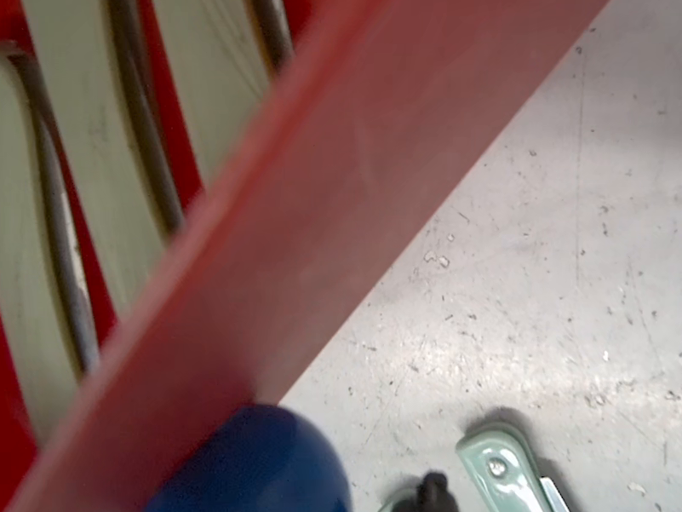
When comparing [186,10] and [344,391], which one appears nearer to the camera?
[186,10]

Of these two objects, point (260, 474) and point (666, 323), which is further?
point (666, 323)

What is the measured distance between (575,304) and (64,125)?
13.8 centimetres

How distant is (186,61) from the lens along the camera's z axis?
0.348 feet

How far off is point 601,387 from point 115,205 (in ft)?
0.46

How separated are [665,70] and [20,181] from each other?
6.15 inches

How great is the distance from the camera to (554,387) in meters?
0.18

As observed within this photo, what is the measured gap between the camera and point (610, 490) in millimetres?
175

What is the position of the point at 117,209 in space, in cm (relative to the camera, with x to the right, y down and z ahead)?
(-4.4, -1.0, 12.4)

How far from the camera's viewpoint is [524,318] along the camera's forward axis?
17.5 cm

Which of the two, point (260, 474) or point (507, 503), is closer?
point (260, 474)

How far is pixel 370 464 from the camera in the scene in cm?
22.4

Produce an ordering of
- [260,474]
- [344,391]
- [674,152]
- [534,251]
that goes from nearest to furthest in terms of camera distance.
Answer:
[260,474] < [674,152] < [534,251] < [344,391]

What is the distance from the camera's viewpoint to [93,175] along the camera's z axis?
125mm

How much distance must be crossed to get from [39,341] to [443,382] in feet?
0.39

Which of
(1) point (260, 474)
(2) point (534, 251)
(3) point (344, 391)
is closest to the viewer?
(1) point (260, 474)

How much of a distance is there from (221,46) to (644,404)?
14.7cm

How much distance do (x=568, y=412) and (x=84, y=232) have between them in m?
0.14

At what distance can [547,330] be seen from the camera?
17.2 cm

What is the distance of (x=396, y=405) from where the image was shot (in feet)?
0.69

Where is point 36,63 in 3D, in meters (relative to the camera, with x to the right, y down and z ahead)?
(-0.064, -0.039, 0.131)

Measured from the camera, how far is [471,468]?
190mm

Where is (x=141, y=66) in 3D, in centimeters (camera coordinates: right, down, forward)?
(-3.8, -3.5, 11.6)
